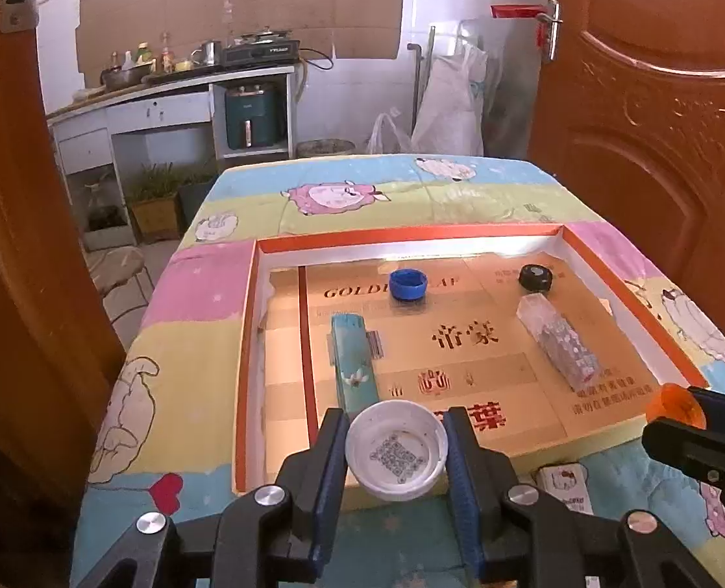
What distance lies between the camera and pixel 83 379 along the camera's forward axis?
0.691ft

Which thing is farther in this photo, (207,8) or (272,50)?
(207,8)

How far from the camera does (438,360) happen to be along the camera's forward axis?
0.26 metres

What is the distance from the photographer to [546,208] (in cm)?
48.4

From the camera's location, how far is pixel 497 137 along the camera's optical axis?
1.56 meters

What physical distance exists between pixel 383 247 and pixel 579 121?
78.2cm

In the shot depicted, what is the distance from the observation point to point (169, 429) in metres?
0.21

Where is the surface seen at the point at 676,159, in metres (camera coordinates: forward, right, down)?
(0.531, 0.565, -0.260)

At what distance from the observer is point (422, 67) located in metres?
1.83

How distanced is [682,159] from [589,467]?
654 millimetres

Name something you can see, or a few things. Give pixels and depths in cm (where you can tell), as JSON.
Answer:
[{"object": "shallow orange-rimmed cardboard tray", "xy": [248, 356], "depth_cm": 23.8}, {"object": "teal flower-printed tube", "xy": [355, 360], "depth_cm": 24.5}, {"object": "black round cap", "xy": [537, 277], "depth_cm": 31.9}, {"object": "clear patterned tube", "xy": [558, 341]}, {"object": "blue screw cap", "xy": [407, 285], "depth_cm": 32.0}, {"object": "white round plastic cap", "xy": [397, 452], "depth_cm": 11.1}]

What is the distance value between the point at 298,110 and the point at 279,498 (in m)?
2.06

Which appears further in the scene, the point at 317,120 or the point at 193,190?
the point at 317,120

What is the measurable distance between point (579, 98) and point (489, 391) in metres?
0.89

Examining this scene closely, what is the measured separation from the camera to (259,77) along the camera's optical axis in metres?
1.48

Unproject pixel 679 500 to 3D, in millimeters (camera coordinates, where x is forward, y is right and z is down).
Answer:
(158, 189, 123)

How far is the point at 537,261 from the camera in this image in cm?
35.9

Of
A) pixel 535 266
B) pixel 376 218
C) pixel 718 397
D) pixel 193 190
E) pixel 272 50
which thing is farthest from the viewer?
pixel 193 190
